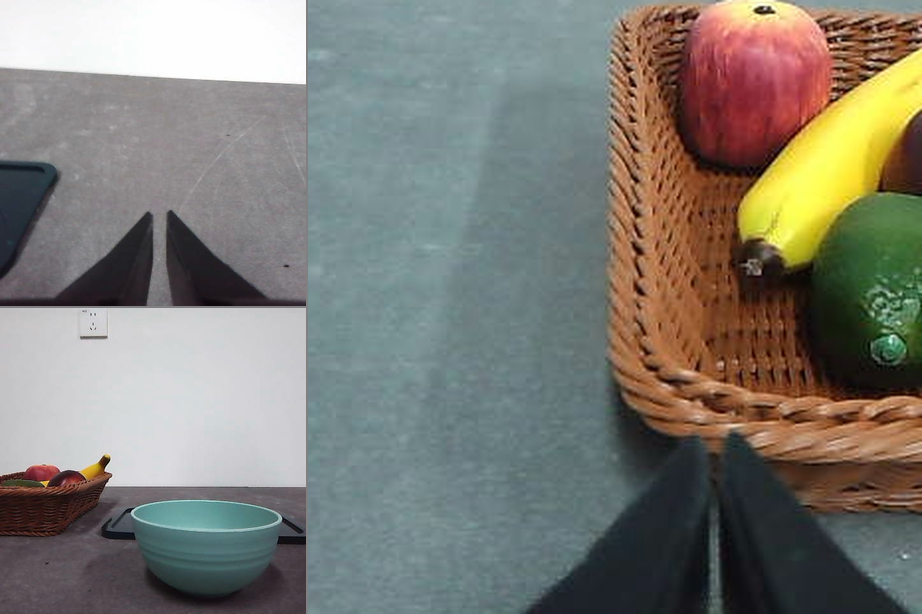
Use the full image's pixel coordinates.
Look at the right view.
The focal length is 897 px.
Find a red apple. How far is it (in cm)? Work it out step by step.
Location: (752, 82)
Opposite edges: (679, 80), (828, 89)
Size in pixels = sqrt((828 - 679)^2 + (89 - 80)^2) = 149 px
Actual size: about 6.6 cm
Distance from the camera = focal length * actual size / size in pixels = 897 * 6.6 / 149 = 39.7 cm
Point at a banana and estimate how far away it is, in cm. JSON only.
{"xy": [899, 118], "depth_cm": 37.2}
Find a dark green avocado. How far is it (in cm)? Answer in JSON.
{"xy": [899, 289], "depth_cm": 26.8}
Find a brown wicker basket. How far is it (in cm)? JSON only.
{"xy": [659, 361], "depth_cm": 21.7}
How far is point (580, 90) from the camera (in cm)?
49.3
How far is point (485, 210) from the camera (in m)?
0.381
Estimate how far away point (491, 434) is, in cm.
27.5
